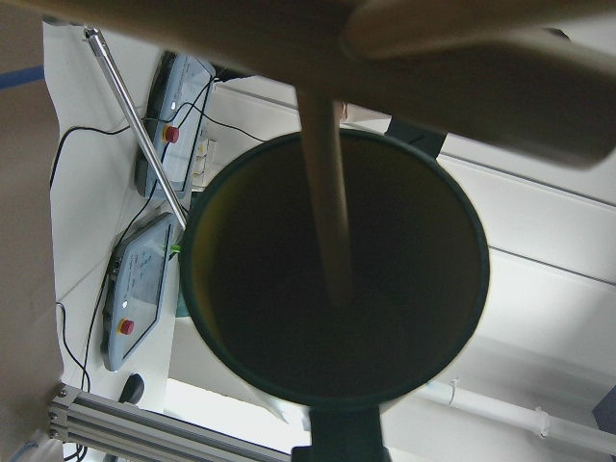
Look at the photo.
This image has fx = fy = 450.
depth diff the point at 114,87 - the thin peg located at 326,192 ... 0.474 meters
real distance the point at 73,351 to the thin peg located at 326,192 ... 0.804 meters
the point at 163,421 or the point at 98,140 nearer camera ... The point at 163,421
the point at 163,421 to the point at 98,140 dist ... 0.405 meters
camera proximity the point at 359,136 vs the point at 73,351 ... The point at 359,136
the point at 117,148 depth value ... 0.722 meters
